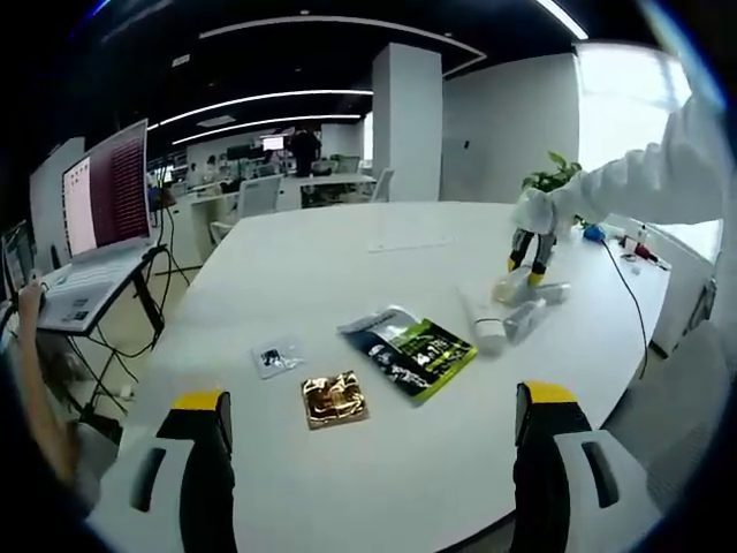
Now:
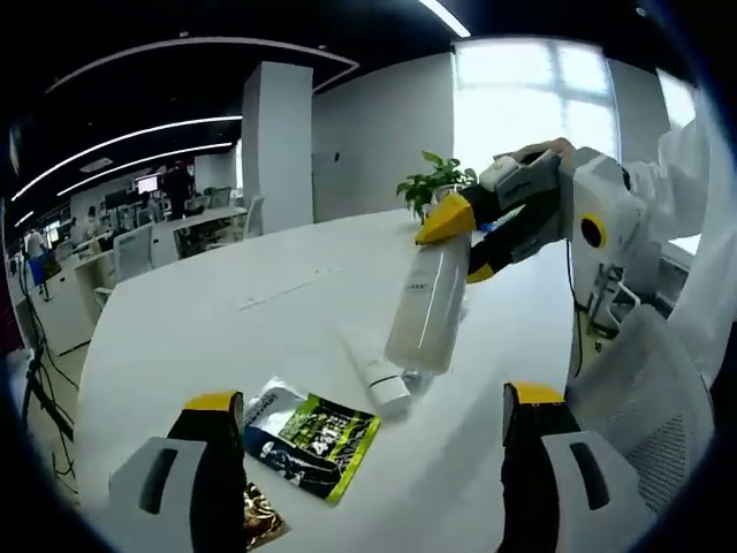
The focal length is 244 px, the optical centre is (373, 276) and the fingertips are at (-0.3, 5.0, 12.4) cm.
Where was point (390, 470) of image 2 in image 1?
[473, 391]
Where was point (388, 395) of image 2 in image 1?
[487, 332]
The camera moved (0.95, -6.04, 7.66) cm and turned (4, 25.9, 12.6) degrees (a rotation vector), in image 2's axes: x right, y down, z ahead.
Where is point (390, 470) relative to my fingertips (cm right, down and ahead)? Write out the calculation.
Match in image 1: (473, 391)
Lens distortion: too large to triangulate
Depth ≈ 18.7 cm
Right of the camera ≈ 1.8 cm
Down from the camera ≈ 19.4 cm
Offset = (right, down, depth) − fingertips = (1.8, 19.4, 18.7) − (-0.3, 5.0, 12.4) = (2.1, 14.4, 6.3) cm
Between the fingers? no
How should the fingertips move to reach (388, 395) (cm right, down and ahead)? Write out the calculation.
Match in image 1: (487, 332)
Lens distortion: too large to triangulate
Depth ≈ 24.9 cm
Right of the camera ≈ 1.7 cm
Down from the camera ≈ 13.3 cm
Offset = (right, down, depth) − fingertips = (1.7, 13.3, 24.9) − (-0.3, 5.0, 12.4) = (2.0, 8.3, 12.5) cm
Between the fingers? no
